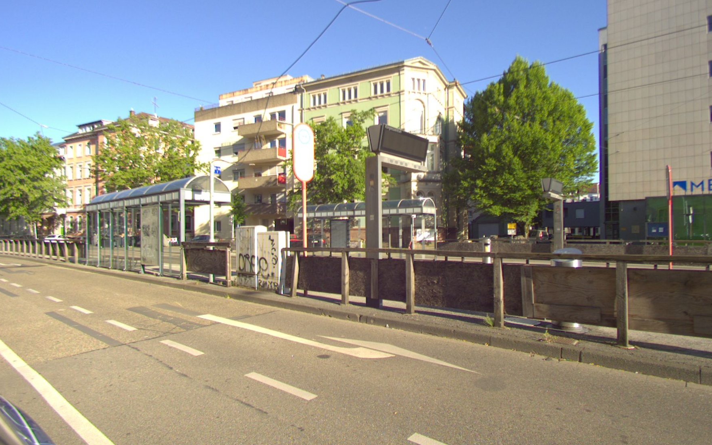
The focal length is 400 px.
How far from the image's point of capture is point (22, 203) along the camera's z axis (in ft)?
183

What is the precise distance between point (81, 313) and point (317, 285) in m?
4.39

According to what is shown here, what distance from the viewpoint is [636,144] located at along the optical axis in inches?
1308

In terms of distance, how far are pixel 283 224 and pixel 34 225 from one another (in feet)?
165

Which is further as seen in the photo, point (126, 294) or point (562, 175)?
point (562, 175)

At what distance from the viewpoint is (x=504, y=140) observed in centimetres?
3032

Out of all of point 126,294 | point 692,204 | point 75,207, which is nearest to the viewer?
point 126,294

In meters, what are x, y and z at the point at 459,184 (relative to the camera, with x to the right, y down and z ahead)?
(8.34, -2.96, 32.88)

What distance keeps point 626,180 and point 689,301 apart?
34957 mm

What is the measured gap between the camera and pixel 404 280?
6.68 meters

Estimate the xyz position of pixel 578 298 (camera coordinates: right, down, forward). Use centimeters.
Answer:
(270, 89, 495)

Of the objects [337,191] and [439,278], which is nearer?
[439,278]

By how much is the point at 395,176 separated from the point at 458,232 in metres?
9.73

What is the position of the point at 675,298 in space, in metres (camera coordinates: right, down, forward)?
(3.43, 0.79, 4.39)

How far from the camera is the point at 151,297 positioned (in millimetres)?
9113

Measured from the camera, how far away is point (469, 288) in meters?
5.88

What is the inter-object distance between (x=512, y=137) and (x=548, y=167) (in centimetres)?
924

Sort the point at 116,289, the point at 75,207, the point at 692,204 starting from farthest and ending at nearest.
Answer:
the point at 75,207
the point at 692,204
the point at 116,289

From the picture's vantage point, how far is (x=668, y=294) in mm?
4434

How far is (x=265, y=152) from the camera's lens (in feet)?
134

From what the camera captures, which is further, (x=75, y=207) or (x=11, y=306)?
(x=75, y=207)

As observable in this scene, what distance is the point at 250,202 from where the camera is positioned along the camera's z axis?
4339 centimetres

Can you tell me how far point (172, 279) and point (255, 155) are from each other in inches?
1241
